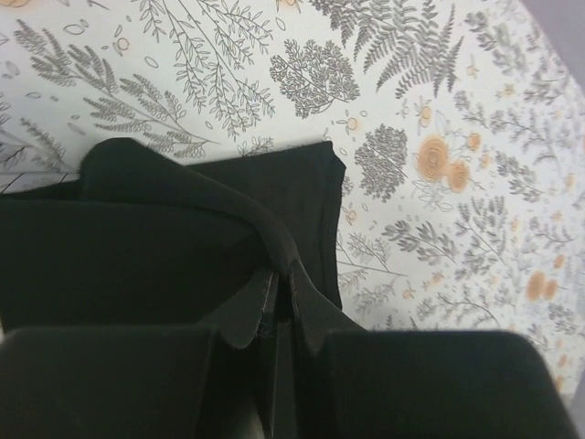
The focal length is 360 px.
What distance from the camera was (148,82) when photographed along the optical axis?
205mm

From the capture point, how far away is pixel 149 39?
0.662 feet

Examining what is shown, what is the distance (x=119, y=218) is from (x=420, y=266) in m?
0.27

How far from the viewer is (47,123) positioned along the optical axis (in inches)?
7.35

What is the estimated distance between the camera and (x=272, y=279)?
115mm

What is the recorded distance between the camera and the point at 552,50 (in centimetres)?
37.8

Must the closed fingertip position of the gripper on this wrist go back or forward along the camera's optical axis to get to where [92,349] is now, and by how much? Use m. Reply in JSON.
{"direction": "back", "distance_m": 0.117}

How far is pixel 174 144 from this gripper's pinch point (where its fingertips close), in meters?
0.12

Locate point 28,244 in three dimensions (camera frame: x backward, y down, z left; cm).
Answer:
(-18.6, 1.1, 13.5)

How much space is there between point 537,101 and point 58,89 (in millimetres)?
443

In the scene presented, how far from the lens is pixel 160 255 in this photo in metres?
0.20

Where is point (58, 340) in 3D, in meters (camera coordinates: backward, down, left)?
(-0.033, 0.011, 0.021)

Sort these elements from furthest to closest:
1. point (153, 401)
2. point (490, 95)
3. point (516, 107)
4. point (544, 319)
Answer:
point (544, 319), point (516, 107), point (490, 95), point (153, 401)

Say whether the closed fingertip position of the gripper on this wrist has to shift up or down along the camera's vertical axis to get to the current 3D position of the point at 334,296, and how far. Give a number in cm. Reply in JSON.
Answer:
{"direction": "down", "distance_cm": 4.3}

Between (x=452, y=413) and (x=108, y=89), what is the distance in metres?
0.22

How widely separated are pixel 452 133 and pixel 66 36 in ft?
1.00

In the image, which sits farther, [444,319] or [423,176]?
[444,319]

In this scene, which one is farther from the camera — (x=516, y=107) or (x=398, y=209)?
(x=516, y=107)

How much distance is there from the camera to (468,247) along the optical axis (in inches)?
14.63

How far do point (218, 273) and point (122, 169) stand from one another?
8.0cm

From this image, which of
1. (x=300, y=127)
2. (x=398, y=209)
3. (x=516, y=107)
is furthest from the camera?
(x=516, y=107)

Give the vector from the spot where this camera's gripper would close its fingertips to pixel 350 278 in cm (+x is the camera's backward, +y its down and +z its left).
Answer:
(-15.4, 2.9, -5.7)

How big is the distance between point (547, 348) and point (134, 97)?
59.6 cm

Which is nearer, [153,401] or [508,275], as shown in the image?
[153,401]

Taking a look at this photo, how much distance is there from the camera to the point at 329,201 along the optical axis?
279mm

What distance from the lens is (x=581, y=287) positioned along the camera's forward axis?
1.682 feet

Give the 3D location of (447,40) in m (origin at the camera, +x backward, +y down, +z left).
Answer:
(-0.307, -0.157, -0.140)
